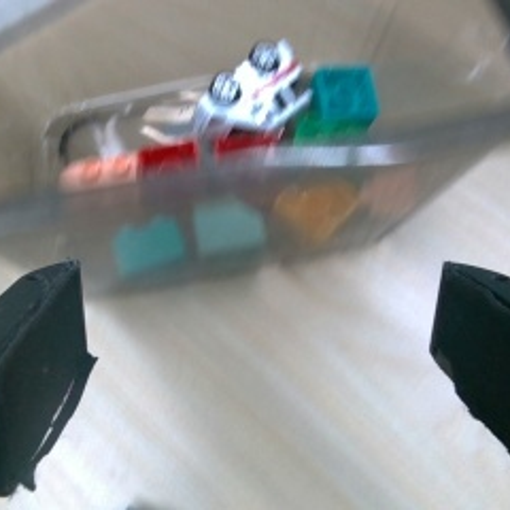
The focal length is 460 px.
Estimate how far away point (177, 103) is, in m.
0.288
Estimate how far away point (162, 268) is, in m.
0.217
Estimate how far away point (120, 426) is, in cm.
22.1
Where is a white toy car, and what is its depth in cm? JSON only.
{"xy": [251, 100], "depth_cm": 23.5}
